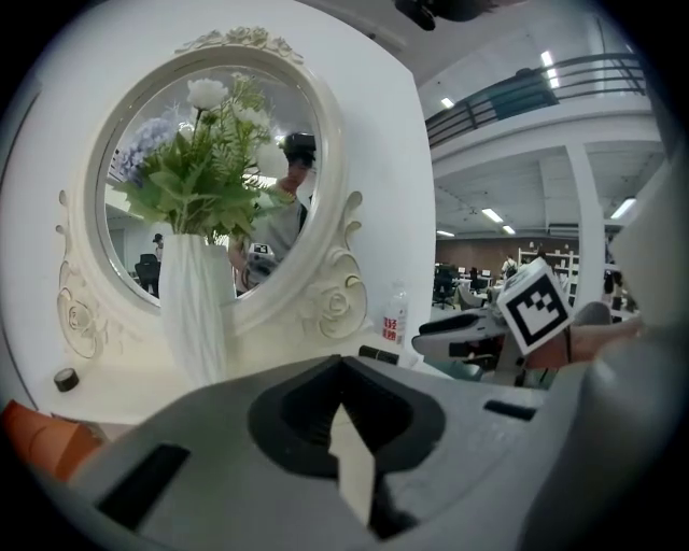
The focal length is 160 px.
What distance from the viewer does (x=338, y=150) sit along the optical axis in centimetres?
27.5

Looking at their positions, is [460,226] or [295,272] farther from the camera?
[460,226]

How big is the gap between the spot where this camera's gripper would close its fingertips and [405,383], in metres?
0.051

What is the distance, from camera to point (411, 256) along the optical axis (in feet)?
1.558

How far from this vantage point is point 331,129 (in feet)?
0.860

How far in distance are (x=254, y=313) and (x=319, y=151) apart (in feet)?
1.081

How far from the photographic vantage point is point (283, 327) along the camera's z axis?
274 mm

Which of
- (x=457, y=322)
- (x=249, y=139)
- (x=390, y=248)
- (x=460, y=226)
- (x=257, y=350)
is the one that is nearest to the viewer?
(x=249, y=139)

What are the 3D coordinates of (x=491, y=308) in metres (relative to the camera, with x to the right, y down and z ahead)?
(0.197, 0.043, 0.170)

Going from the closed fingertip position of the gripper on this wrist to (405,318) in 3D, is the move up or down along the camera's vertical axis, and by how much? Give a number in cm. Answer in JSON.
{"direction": "down", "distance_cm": 5.4}

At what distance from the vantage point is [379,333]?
0.413m

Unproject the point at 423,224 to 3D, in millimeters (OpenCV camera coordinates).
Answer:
(271, -175, 500)

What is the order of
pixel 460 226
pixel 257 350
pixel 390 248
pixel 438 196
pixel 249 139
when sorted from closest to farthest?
pixel 249 139 < pixel 257 350 < pixel 390 248 < pixel 438 196 < pixel 460 226

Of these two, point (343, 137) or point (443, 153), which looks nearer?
point (343, 137)

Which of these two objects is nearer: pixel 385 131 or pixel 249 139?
pixel 249 139

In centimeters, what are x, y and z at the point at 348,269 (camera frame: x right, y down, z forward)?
(1.1, -1.3, 32.7)

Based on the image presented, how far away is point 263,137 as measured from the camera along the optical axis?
0.433ft

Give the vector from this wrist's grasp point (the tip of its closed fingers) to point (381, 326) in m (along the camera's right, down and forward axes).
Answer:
(0.096, 0.083, 0.310)

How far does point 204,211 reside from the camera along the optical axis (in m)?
0.132

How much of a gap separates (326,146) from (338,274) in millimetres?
256

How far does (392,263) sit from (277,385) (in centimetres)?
41.4

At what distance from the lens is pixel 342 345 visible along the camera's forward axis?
33.8 cm

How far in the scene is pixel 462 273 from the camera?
5206 millimetres

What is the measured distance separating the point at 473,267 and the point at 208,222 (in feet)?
23.031

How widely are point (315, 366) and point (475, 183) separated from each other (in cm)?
361.8

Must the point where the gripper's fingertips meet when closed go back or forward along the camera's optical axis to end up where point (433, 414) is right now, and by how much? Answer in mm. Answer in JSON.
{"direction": "back", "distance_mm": 68}

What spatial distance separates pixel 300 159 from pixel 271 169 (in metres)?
0.177
